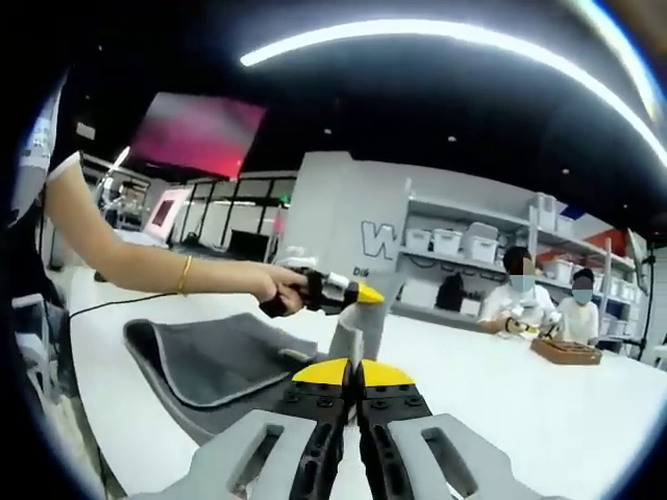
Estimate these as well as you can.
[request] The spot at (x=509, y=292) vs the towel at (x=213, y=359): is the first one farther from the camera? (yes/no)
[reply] Yes.
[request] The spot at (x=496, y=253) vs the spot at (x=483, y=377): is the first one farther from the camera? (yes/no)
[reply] Yes.
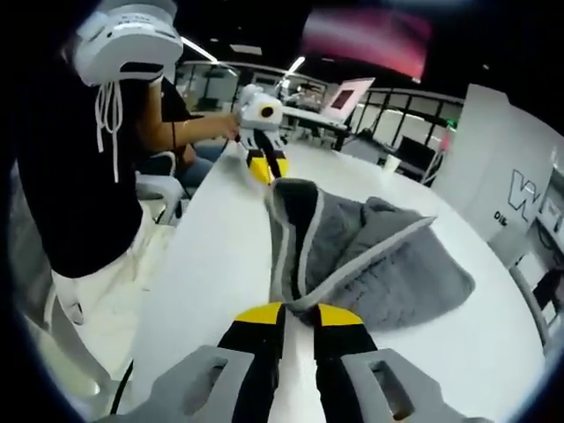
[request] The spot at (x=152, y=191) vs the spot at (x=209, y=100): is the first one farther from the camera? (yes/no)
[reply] No.
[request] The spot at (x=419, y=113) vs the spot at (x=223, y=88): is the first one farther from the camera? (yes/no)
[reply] No.
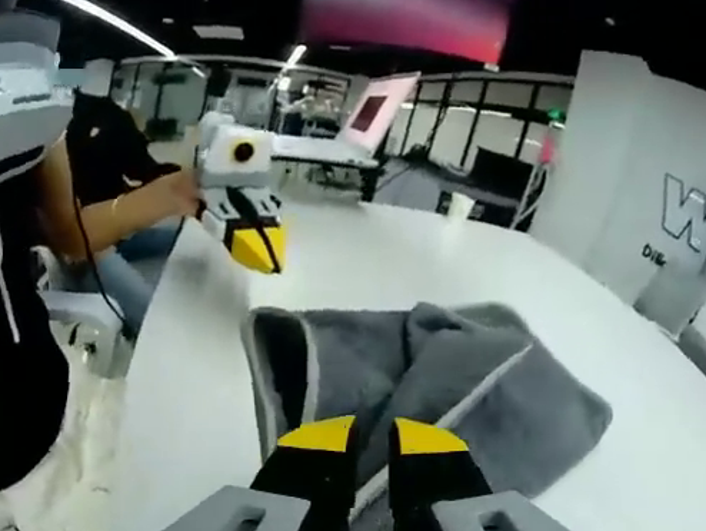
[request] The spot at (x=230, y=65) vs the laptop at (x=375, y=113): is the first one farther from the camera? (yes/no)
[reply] Yes.
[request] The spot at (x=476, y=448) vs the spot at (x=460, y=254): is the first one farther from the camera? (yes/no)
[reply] No.
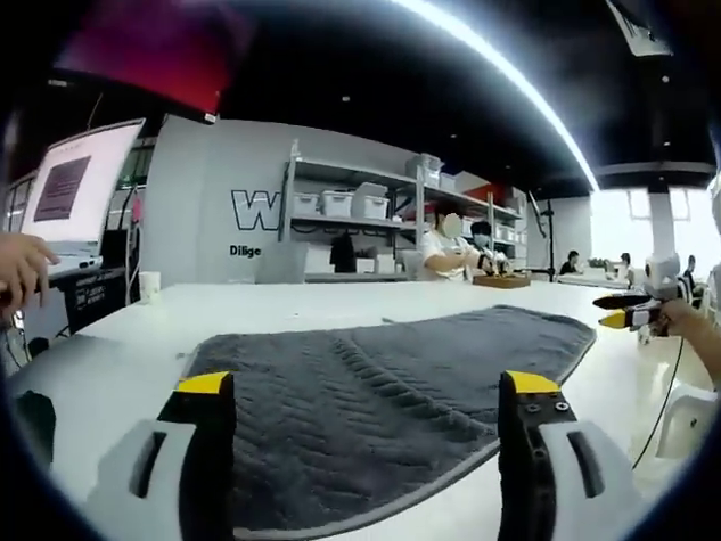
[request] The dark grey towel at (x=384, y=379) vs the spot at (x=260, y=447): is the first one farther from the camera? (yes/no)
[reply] Yes.
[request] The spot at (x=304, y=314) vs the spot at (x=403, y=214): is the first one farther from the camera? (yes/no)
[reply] No.
